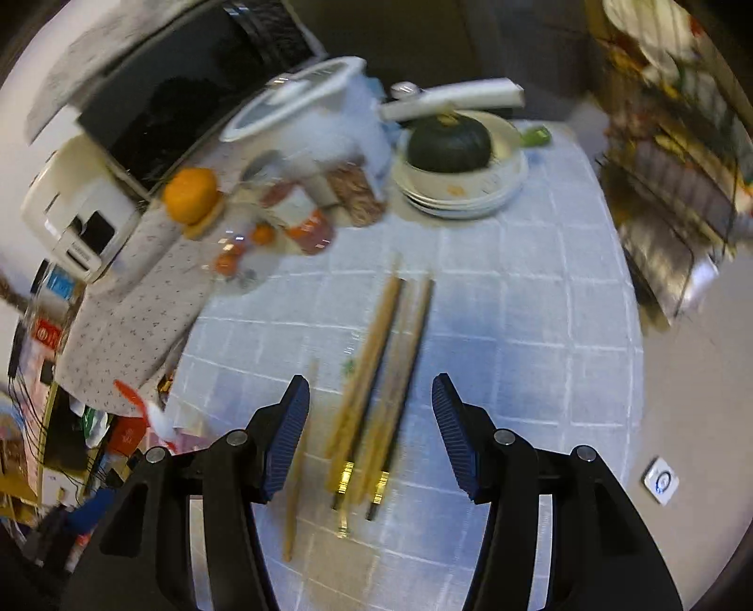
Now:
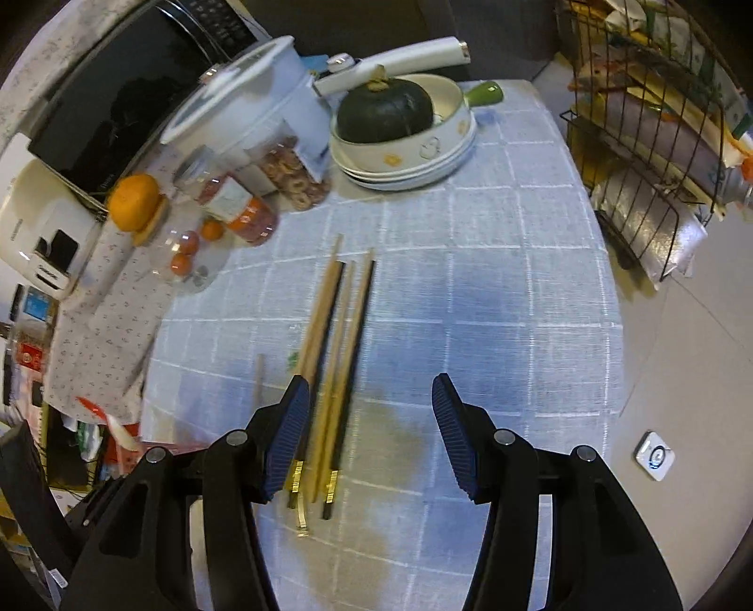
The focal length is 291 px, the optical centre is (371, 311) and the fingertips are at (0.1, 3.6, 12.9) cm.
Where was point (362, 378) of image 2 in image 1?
[419, 386]
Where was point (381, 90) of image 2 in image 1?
[451, 125]
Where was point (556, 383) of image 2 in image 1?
[588, 397]
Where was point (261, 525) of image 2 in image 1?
[297, 526]
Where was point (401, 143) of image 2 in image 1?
[466, 176]
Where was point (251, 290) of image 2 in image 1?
[305, 297]
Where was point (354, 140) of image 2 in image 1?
[423, 168]
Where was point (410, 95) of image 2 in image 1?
[476, 133]
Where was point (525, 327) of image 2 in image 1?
[564, 348]
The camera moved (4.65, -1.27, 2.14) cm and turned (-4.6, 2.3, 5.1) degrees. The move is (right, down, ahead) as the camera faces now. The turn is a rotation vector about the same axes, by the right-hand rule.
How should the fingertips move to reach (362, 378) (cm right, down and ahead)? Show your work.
In image 1: (419, 386)
Lens distortion: small
Without the rotation = (419, 386) rotated by (4.6, -2.3, -5.1) degrees = (412, 357)
Disparity in x = 412 - 362 = 50 px
Pixels from centre = 412 - 371 = 41 px
Depth = (focal length * move right - pixels from centre * move ahead) / disparity = (291 * 4.65 - 41 * 2.14) / 50 = (1353.15 - 87.74) / 50 = 1265.41 / 50 = 25.3 cm
Right of the camera = (x - centre x) * depth / focal length = (362 - 371) * 25.3 / 291 = -0.8 cm
Down from the camera = (y - centre y) * depth / focal length = (378 - 311) * 25.3 / 291 = 5.8 cm
From the fingertips = (right, down, depth) - fingertips = (-0.8, 5.8, 25.3) - (0.1, 3.6, 12.9) = (-0.9, 2.2, 12.4) cm
Between the fingers? no
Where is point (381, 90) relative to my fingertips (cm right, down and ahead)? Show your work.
In image 1: (451, 125)
Lens distortion: too large to triangulate
Depth: about 21.9 cm
Right of the camera: about 1.0 cm
Down from the camera: about -21.1 cm
From the fingertips = (right, down, depth) - fingertips = (1.0, -21.1, 21.9) - (0.1, 3.6, 12.9) = (0.9, -24.7, 9.0) cm
Between the fingers? no
